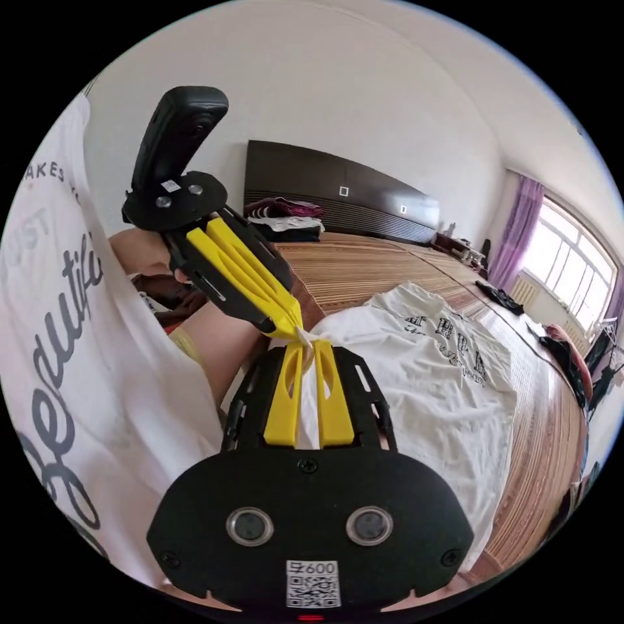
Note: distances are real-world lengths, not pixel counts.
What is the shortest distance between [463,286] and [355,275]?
0.969m

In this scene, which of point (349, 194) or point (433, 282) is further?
point (349, 194)

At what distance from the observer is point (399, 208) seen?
1.805 meters

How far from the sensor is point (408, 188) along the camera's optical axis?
5.550 ft

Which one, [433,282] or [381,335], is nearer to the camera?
[381,335]

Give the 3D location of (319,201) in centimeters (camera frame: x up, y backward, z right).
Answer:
(105.6, -146.8, 6.9)

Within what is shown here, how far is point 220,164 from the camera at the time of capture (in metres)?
1.026

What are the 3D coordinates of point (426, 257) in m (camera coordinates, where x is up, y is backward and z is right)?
(0.569, -1.472, 1.072)

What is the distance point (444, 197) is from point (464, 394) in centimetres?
311.0

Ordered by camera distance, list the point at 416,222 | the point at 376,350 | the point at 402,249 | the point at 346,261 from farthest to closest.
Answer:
the point at 416,222 → the point at 402,249 → the point at 346,261 → the point at 376,350

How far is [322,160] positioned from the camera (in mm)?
1251

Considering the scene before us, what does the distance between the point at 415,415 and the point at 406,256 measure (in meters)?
1.316

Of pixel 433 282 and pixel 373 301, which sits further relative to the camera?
pixel 433 282

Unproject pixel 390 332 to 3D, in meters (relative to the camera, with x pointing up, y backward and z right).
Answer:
(-0.044, -0.541, 0.245)

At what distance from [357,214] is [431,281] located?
1.115 metres

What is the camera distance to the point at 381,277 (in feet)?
2.819

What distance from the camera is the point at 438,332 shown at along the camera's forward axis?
0.576 m

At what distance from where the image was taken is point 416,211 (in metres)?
1.926

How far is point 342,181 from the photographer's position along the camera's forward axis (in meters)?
1.426

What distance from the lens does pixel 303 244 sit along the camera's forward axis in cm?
105.2

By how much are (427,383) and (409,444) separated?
184 millimetres

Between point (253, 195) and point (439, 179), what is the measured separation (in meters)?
2.584

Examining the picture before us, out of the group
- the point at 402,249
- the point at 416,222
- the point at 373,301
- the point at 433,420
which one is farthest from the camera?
the point at 416,222
